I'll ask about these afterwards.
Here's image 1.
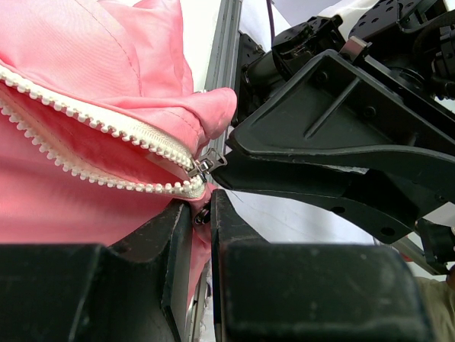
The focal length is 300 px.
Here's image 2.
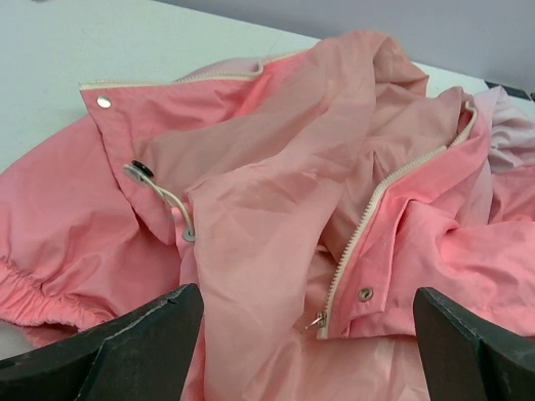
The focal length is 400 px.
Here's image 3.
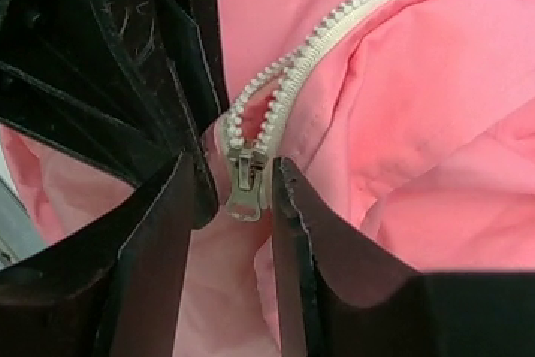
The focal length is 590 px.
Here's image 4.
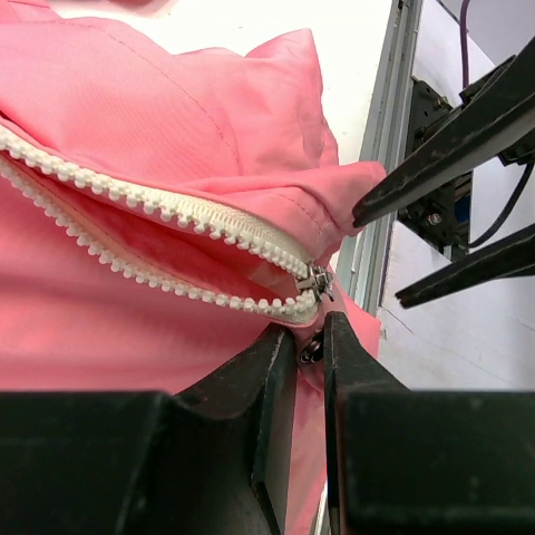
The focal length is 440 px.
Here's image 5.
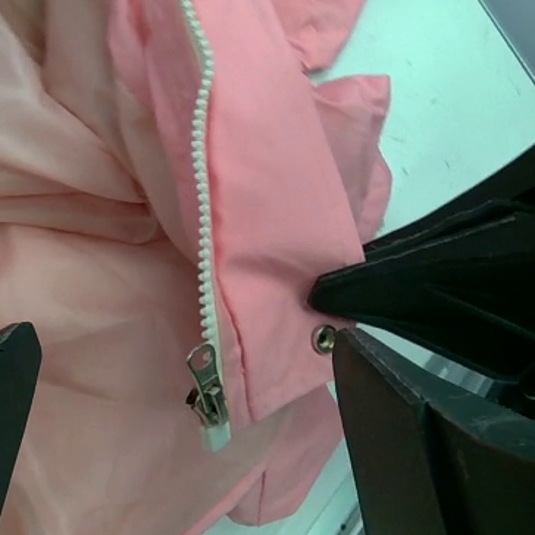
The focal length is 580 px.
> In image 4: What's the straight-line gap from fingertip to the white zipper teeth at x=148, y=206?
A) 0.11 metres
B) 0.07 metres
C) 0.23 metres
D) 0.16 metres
B
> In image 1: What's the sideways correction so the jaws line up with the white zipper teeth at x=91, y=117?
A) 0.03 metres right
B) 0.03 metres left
B
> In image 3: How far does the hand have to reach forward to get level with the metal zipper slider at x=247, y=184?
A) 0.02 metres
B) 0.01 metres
B
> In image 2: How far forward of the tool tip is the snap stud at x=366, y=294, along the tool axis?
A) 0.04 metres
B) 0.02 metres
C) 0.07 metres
C
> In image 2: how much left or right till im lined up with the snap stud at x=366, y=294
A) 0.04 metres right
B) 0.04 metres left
A
